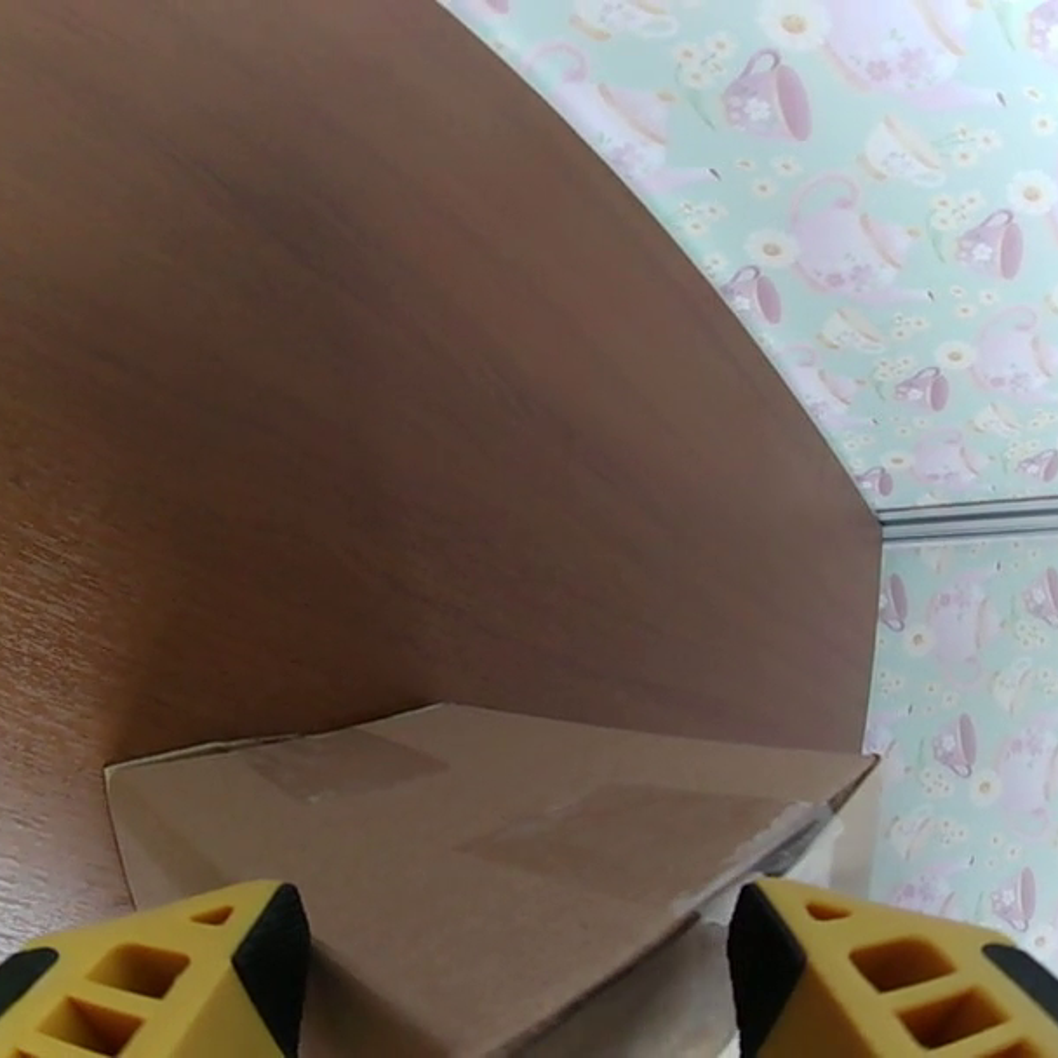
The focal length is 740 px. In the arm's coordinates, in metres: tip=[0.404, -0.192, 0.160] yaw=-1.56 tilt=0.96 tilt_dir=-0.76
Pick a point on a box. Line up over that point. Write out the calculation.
Box: pixel (515, 879)
Going straight down, the gripper lands at: (277, 811)
Error right in the image: about 0.017 m
Error up in the image: about -0.003 m
Image right, in the arm's axes = (cos(yaw), sin(yaw)) = (cos(-1.56), sin(-1.56)) = (0.011, -1.000)
Image up, in the arm's axes = (-sin(yaw), cos(yaw)) = (1.000, 0.011)
Move = error right * image right + error up * image up = 0.017 * (0.011, -1.000) + (-0.003) * (1.000, 0.011) = (-0.003, -0.017) m
New position = tip + move = (0.404, -0.192) + (-0.003, -0.017) = (0.401, -0.209) m
Distance to move = sqrt((-0.003)^2 + (-0.017)^2) = 0.017 m
Lined up already (within 0.02 m)? 0.017 < 0.02, so yes
